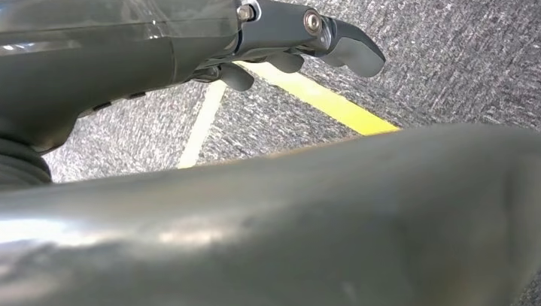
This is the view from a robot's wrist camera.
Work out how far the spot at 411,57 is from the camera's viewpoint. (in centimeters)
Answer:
60.7
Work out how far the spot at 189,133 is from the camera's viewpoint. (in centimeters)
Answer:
78.2
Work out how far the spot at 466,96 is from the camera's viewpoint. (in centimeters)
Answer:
58.4
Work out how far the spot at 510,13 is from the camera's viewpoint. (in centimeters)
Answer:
54.4
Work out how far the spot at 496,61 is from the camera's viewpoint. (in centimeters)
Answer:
56.0
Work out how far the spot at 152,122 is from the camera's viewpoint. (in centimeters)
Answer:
81.0
